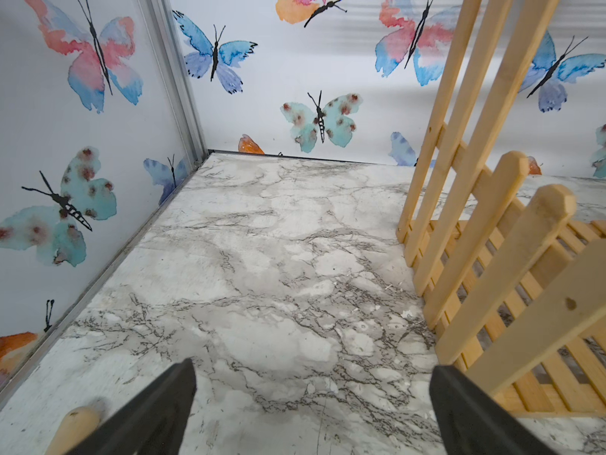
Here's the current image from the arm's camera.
**Tell me the distance from the viewpoint to pixel (x=158, y=248).**
Its depth is about 334 mm.

**Which is more close to camera, pixel (x=103, y=318) or pixel (x=60, y=194)?**
Going with pixel (x=103, y=318).

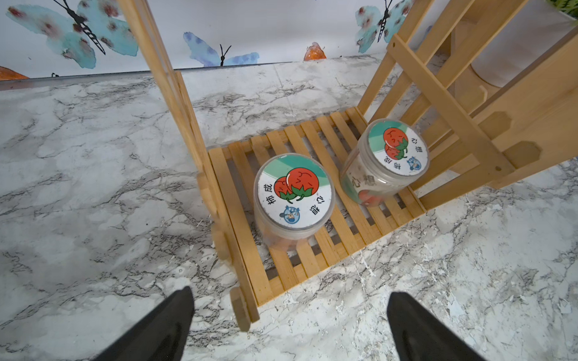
**Tell me the distance from the viewpoint to pixel (x=144, y=283).**
Its depth is about 249 mm.

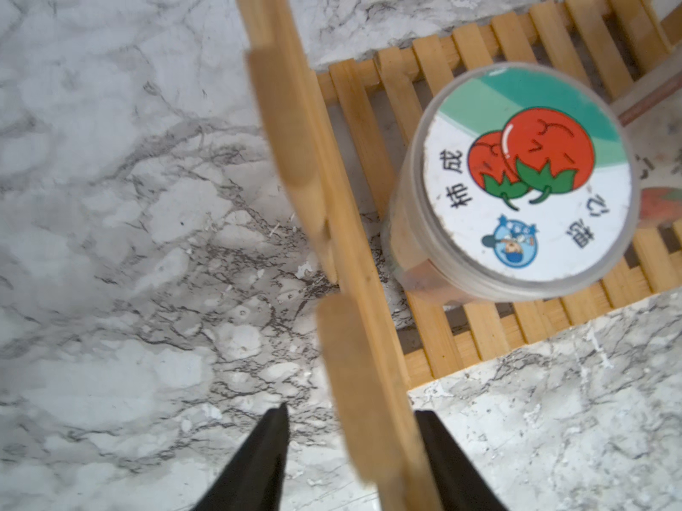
**Tell me the distance from the viewpoint to pixel (x=386, y=35).**
Its depth is about 230 mm.

